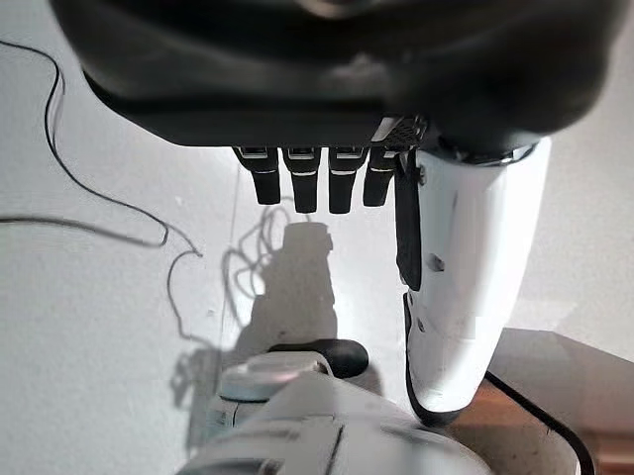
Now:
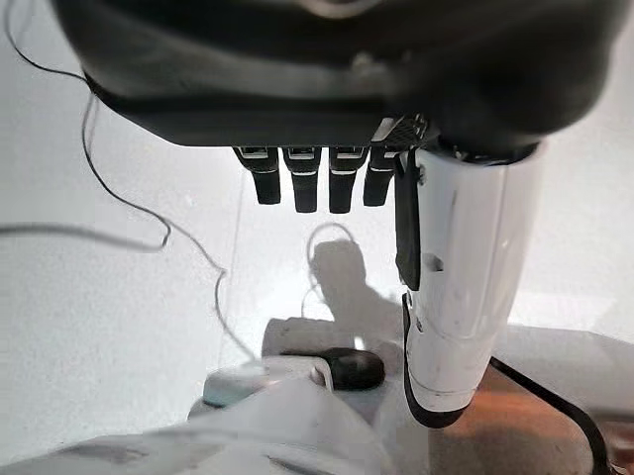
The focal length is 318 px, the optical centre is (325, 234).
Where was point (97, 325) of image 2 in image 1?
[84, 330]
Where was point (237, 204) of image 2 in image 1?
[231, 204]
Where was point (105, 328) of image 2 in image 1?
[93, 333]
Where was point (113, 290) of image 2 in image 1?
[100, 294]
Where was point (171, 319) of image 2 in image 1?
[165, 324]
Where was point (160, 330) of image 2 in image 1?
[154, 335]
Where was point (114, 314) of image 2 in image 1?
[102, 319]
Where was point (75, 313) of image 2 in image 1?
[59, 318]
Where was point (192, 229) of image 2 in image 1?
[184, 230]
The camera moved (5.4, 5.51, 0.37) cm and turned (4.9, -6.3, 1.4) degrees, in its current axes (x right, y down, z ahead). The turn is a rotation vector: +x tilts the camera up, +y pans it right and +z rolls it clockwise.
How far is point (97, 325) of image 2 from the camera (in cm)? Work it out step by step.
In image 1: (84, 330)
Lens distortion: small
With the camera's turn undone = (84, 330) rotated by (-4.9, 6.3, -1.4) degrees = (132, 358)
Parallax in x = 132 − 97 = 35 px
Pixels from centre = 132 − 325 = -193 px
Depth = (focal length × move right − pixels from centre × move ahead) / parallax = (318 × 5.4 − (-193) × 0.37) / 35 = (1717.2 − (-71.41)) / 35 = 1788.61 / 35 = 51.1 cm
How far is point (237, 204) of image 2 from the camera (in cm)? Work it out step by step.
In image 1: (231, 204)
Lens distortion: small
With the camera's turn undone = (231, 204) rotated by (-4.9, 6.3, -1.4) degrees = (268, 234)
Parallax in x = 268 − 237 = 31 px
Pixels from centre = 268 − 325 = -57 px
Depth = (focal length × move right − pixels from centre × move ahead) / parallax = (318 × 5.4 − (-57) × 0.37) / 31 = (1717.2 − (-21.09)) / 31 = 1738.29 / 31 = 56.1 cm
